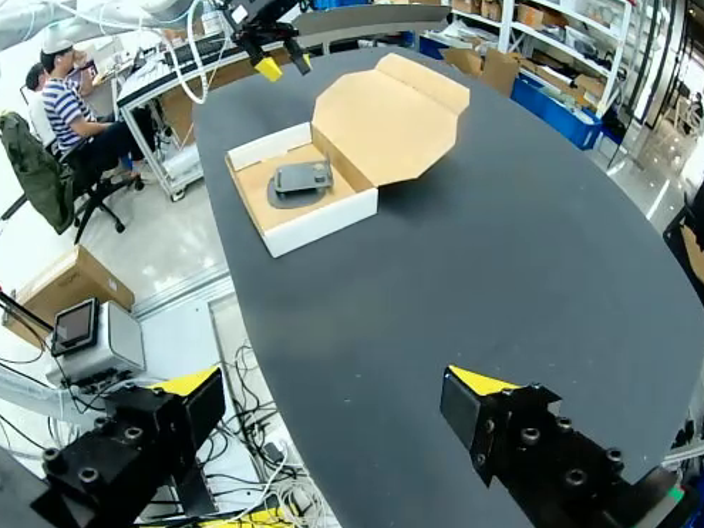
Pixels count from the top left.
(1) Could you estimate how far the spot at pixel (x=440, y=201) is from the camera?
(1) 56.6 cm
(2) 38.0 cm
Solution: (2) 38.0 cm
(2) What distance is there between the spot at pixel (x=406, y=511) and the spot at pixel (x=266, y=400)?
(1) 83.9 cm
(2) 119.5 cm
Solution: (1) 83.9 cm
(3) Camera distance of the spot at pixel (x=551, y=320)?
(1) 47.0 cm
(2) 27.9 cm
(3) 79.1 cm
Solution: (2) 27.9 cm
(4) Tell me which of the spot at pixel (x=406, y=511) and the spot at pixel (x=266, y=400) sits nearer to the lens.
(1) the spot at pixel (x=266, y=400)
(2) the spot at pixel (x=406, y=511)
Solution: (2) the spot at pixel (x=406, y=511)
